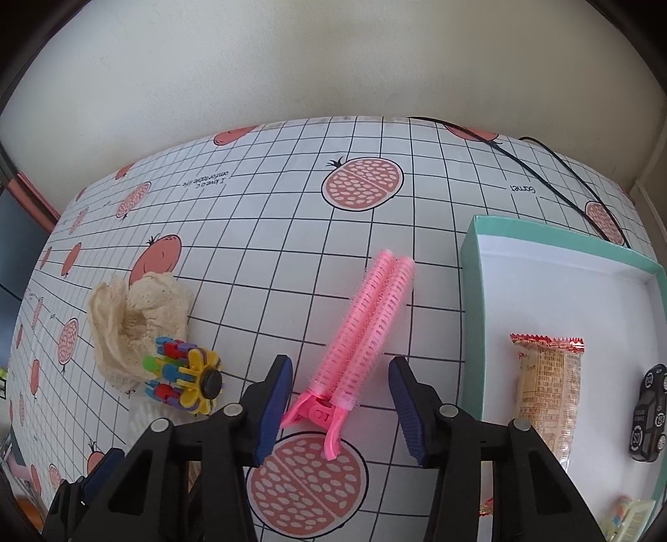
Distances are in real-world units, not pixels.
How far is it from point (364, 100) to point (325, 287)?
293 mm

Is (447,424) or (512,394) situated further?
(512,394)

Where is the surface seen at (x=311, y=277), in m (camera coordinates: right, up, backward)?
(-0.017, 0.010, -0.159)

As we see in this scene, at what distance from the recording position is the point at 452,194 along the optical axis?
0.575 ft

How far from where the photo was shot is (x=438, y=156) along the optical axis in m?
0.198

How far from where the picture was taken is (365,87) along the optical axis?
260 millimetres

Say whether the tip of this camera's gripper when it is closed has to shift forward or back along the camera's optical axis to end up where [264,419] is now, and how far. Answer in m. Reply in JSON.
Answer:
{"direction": "back", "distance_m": 0.056}

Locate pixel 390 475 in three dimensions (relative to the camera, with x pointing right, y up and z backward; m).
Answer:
(0.027, -0.092, -0.104)

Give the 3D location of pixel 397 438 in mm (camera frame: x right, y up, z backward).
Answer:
(30, -73, -112)

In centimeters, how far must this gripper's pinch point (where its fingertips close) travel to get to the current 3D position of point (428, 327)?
5.2

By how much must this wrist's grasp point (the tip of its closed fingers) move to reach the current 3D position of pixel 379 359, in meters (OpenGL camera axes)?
(0.021, 0.002, -0.003)

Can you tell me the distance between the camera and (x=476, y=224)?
0.128 m

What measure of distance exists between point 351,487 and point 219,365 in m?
0.098

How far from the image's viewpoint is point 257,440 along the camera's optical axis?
65 mm

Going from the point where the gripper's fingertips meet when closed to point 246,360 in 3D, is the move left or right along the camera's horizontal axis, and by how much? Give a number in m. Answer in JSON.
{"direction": "left", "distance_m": 0.055}

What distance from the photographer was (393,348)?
133 mm

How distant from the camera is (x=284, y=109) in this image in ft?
1.006

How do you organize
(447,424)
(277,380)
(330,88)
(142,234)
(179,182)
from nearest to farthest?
(447,424) < (277,380) < (142,234) < (179,182) < (330,88)

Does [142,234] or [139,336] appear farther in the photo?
[142,234]

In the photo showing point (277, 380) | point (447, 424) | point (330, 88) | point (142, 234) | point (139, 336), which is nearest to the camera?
point (447, 424)

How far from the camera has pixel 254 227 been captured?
0.610 feet

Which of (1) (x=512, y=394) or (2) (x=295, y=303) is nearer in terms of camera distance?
(1) (x=512, y=394)

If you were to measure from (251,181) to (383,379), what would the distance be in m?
0.204

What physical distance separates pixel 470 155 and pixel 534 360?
196mm

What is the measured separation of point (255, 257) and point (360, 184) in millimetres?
99

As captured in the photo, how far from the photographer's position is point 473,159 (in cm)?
19.2

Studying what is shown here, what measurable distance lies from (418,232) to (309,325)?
0.308 feet
